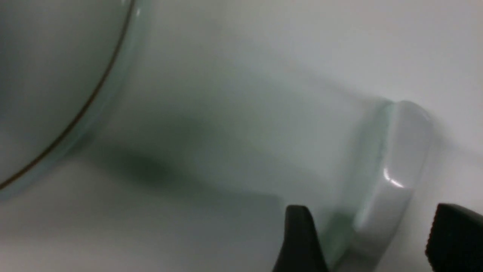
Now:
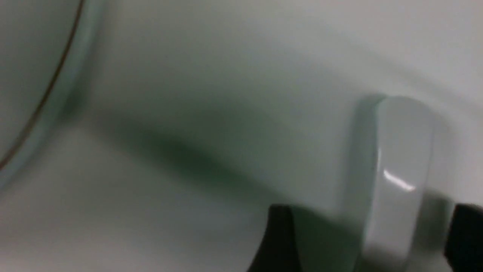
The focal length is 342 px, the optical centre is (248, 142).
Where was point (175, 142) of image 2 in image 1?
[208, 125]
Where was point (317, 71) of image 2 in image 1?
[336, 55]
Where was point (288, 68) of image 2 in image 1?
[310, 53]
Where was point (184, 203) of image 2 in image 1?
[218, 182]
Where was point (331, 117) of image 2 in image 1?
[349, 97]
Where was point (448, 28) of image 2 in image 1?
[448, 15]
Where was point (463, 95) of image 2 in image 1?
[462, 74]
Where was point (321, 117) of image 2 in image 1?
[341, 98]
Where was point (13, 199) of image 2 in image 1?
[53, 186]
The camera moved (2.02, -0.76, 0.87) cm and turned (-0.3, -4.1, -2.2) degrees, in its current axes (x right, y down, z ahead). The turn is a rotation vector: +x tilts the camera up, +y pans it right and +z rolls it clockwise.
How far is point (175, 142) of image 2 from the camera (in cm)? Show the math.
Same point in image 1: (208, 125)
Lens distortion: small
Without the rotation = (208, 125) rotated by (0.3, 4.1, 2.2) degrees = (233, 122)
Parallax in x = 233 - 175 = 58 px
Pixels from centre = 233 - 248 = -15 px
Depth = (focal length · move right - pixels from centre · move ahead) / parallax = (342 · 2.02 - (-15) · 0.87) / 58 = (690.84 - (-13.05)) / 58 = 703.89 / 58 = 12.1 cm
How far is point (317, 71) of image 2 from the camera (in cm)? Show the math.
Same point in image 1: (336, 55)
Lens distortion: small
Without the rotation = (336, 55) rotated by (0.3, 4.1, 2.2) degrees = (366, 55)
Parallax in x = 366 - 317 = 49 px
Pixels from centre = 366 - 248 = 118 px
Depth = (focal length · move right - pixels from centre · move ahead) / parallax = (342 · 2.02 - 118 · 0.87) / 49 = (690.84 - 102.66) / 49 = 588.18 / 49 = 12.0 cm
